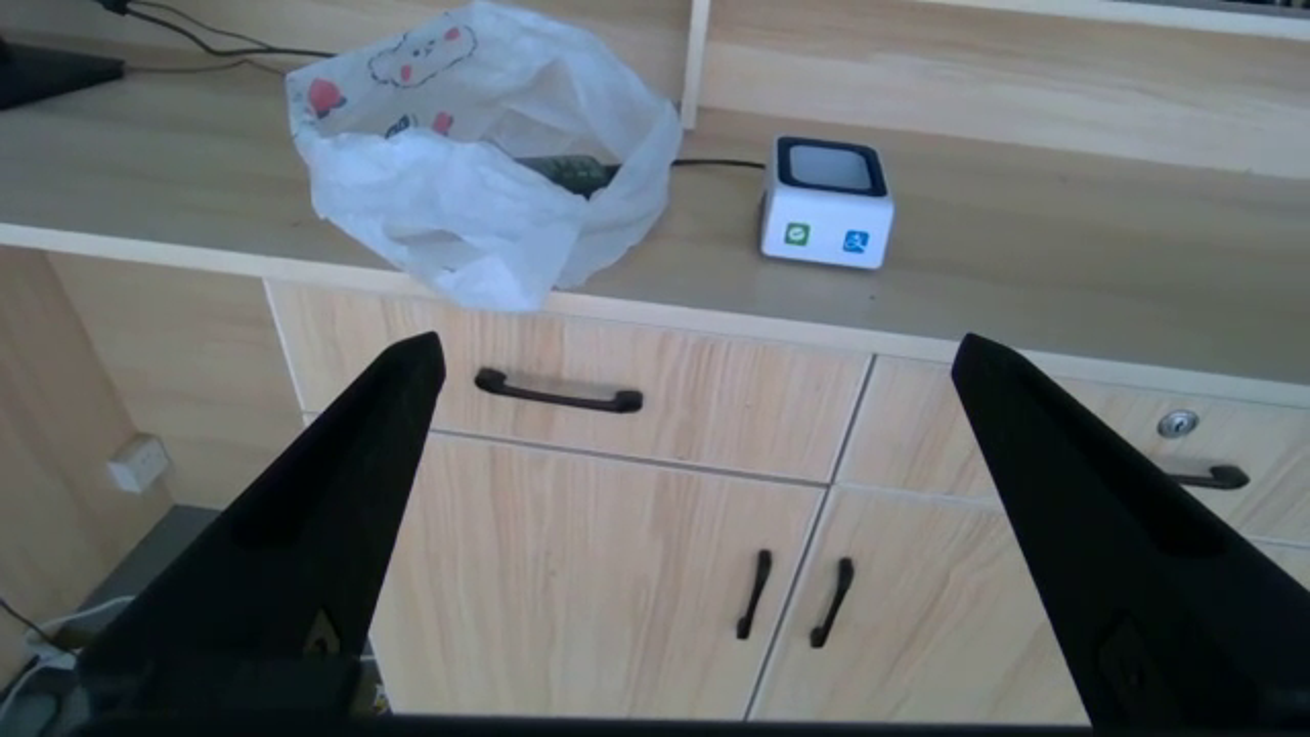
[request] I'd like to know the width of the scanner. (Unit: cm) Round it.
[reply] 9
[request] distance from camera to the scanner in cm? Round it.
[reply] 49
[request] Say the depth of the cabinet doors. (Unit: cm) Round it.
[reply] 63
[request] Work out how far the scanner is from the cabinet doors. (Unit: cm) Round it.
[reply] 35
[request] From the camera, how far is the bag in cm? Round it.
[reply] 42
